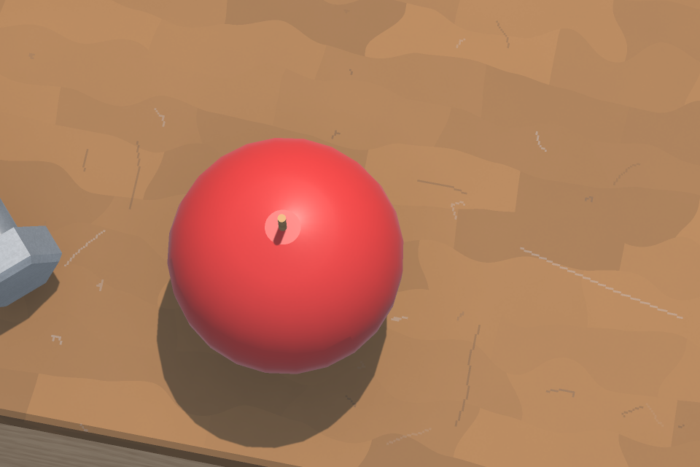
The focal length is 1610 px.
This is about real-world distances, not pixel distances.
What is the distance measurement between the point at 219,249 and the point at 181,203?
0.030 m

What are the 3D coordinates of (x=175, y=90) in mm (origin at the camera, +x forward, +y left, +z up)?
(577, 63, 51)

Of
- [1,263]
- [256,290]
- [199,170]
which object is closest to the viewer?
[256,290]

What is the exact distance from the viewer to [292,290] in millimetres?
490

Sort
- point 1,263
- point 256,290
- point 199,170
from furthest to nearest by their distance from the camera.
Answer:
point 199,170, point 1,263, point 256,290

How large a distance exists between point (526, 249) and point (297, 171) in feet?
0.339

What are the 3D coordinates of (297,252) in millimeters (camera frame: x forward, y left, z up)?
(490, 16, -6)

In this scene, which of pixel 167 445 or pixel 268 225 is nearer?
pixel 268 225

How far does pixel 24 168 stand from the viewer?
22.41 inches

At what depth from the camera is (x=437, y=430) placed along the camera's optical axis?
21.51 inches

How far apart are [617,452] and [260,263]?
146 mm

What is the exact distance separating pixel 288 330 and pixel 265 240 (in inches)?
1.13

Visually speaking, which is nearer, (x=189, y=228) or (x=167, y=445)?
(x=189, y=228)

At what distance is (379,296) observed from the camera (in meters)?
0.506

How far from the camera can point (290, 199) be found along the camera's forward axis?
0.494 m

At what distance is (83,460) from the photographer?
1219 mm

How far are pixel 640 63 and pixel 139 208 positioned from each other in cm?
18.7

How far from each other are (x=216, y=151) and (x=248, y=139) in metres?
0.012

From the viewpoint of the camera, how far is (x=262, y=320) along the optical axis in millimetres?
494

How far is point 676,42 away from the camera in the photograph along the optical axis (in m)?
0.584

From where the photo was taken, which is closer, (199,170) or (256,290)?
(256,290)

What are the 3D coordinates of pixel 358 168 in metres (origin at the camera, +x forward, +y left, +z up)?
(0.515, -0.003, 0.021)

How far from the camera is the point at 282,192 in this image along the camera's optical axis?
1.625ft
